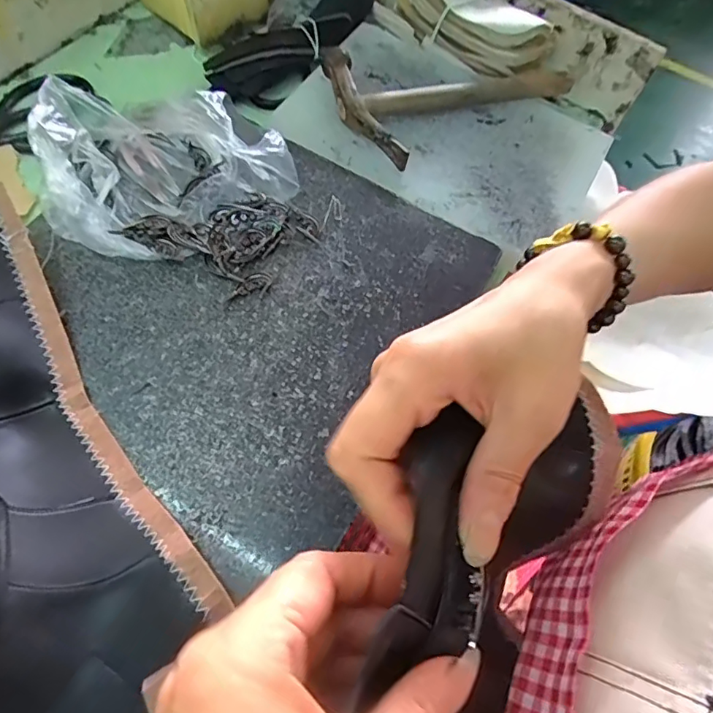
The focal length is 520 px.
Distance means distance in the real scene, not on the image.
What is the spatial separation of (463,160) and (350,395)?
0.867 ft

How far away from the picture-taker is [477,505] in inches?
7.15

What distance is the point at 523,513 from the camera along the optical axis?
223 millimetres

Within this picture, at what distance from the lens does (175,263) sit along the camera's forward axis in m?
0.404

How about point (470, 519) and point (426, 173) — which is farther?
point (426, 173)

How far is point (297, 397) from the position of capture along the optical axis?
0.368m

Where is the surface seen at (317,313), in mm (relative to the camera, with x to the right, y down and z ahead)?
(-30, -33, 399)

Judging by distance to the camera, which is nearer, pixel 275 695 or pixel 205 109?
pixel 275 695

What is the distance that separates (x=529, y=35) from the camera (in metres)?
0.516

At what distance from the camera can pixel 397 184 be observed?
467 millimetres

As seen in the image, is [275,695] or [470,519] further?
[470,519]

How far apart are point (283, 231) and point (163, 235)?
9.5cm

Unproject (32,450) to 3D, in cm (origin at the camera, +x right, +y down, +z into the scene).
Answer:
(-19.9, 5.8, 31.6)

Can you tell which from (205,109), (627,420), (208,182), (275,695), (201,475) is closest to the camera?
(275,695)

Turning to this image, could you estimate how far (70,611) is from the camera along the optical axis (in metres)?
0.272

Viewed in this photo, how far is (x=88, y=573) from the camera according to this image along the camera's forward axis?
0.283 metres

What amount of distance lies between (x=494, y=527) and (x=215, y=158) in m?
0.383

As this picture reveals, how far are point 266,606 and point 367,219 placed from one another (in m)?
0.357

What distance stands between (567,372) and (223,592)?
22.3 centimetres

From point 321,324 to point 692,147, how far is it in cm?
205.4

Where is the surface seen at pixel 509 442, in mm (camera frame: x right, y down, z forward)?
(54, 30, 181)

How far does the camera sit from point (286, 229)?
42.6cm

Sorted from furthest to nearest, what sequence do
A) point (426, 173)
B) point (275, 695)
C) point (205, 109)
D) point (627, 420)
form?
1. point (627, 420)
2. point (426, 173)
3. point (205, 109)
4. point (275, 695)
